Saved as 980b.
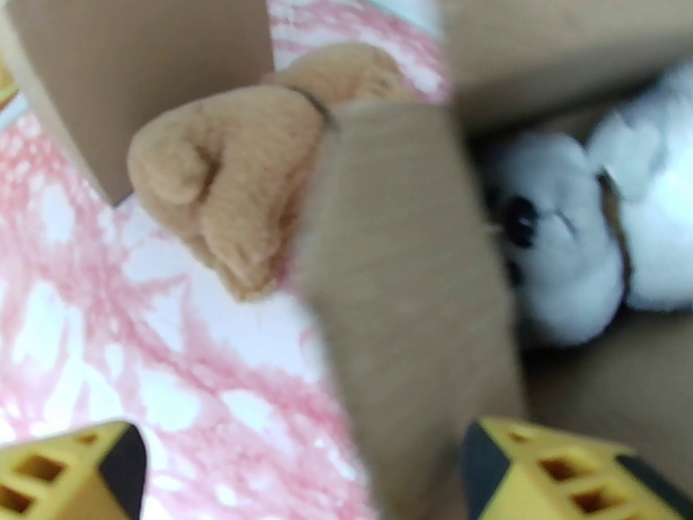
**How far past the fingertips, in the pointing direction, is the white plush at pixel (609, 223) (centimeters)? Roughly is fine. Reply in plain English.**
Moving straight along its axis, the tool tip reaches the level of the white plush at pixel (609, 223) after 9 cm.

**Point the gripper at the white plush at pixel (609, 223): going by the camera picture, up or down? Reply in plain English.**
In the wrist camera image, pointing straight at the white plush at pixel (609, 223) requires the gripper to move up.

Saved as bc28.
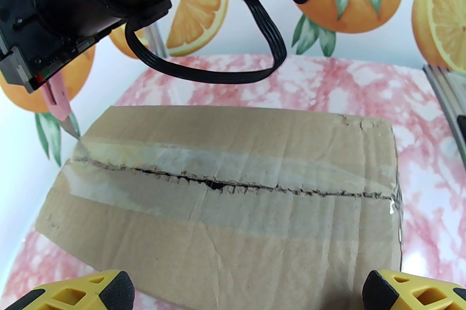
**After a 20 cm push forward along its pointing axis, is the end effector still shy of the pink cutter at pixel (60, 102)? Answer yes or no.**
No

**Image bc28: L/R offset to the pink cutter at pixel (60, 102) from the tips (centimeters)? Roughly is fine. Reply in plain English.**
To be in line with the pink cutter at pixel (60, 102), the fingertips should slide 12 cm to the left.

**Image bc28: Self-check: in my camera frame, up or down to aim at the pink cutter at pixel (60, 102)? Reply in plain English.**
To face the pink cutter at pixel (60, 102) head-on, the arm should shift in its camera frame up.

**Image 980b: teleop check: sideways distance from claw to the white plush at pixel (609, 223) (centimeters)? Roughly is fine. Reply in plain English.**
The sideways correction needed to align the end effector with the white plush at pixel (609, 223) is 13 cm to the right.

